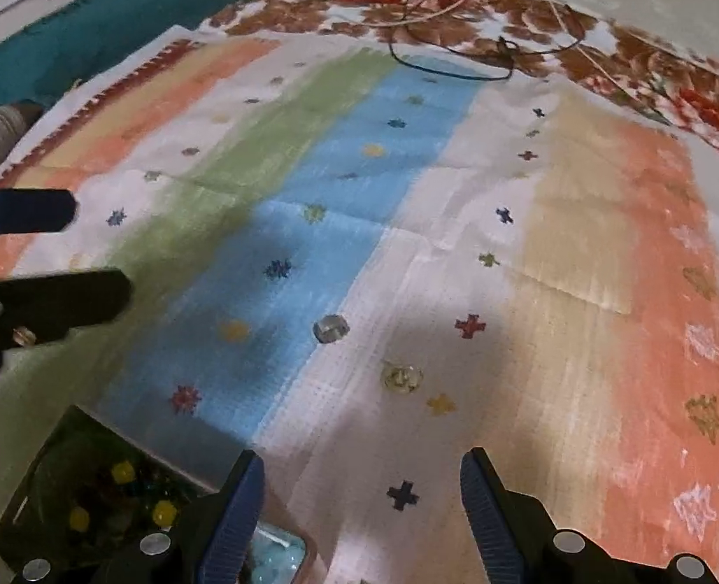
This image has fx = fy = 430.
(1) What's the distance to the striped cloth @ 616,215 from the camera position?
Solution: 0.337 meters
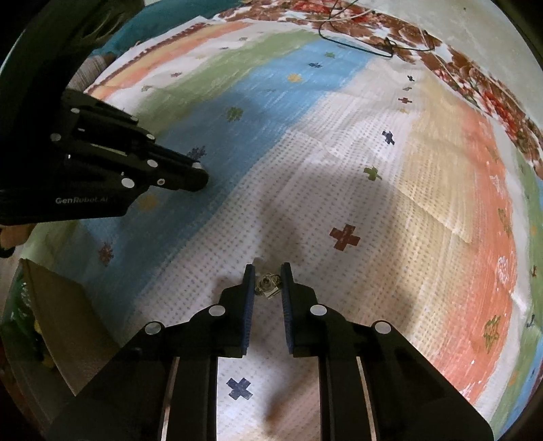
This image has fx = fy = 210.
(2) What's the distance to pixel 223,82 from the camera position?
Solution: 0.218 meters
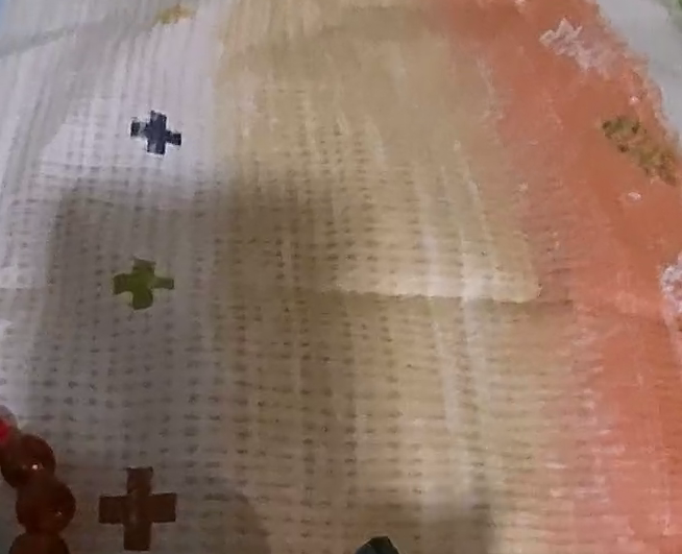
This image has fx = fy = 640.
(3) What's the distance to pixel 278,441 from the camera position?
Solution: 0.145 meters
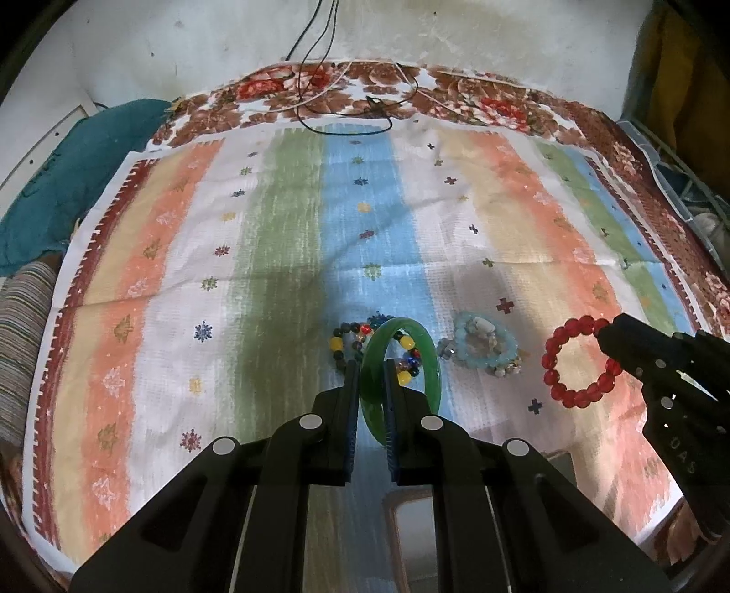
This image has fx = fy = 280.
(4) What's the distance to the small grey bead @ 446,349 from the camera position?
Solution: 0.256 meters
